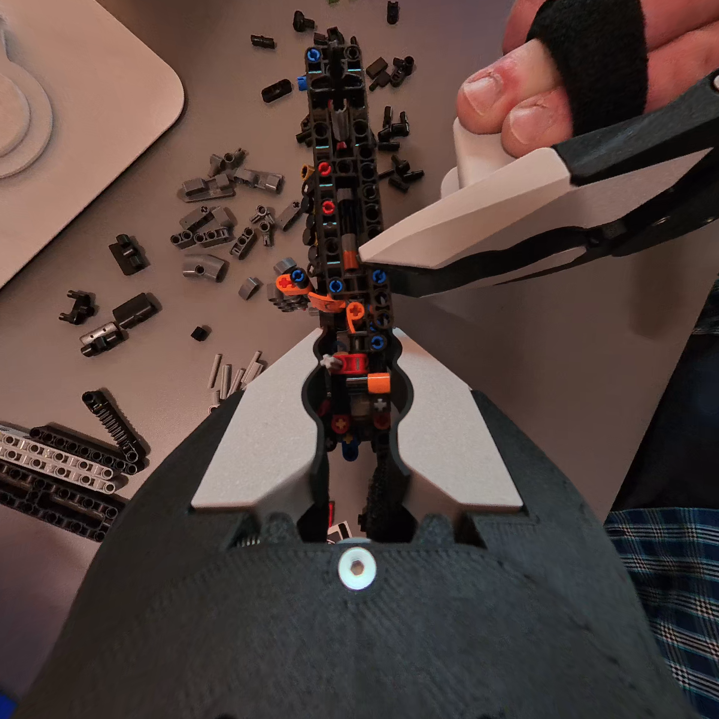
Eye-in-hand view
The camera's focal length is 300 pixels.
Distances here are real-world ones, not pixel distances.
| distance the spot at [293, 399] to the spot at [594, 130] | 12.2 centimetres |
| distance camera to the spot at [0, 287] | 20.3 centimetres |
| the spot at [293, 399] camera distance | 9.0 centimetres |
